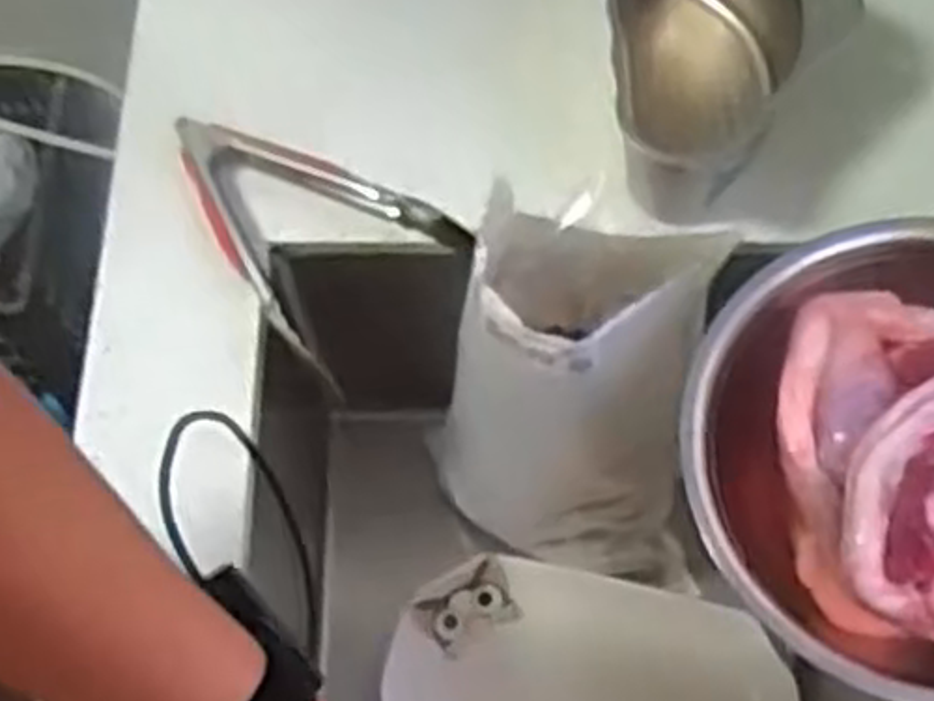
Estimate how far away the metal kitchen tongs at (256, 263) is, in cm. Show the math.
Endpoints: (180, 120), (354, 405)
True size ≈ 19.6 cm
Apparent size = √((354 − 180)² + (405 − 120)²) = 334 px
Focal length ≈ 1300 px
Distance = focal length × true size ÷ apparent size = 1300 × 19.6 ÷ 334 = 76.3 cm
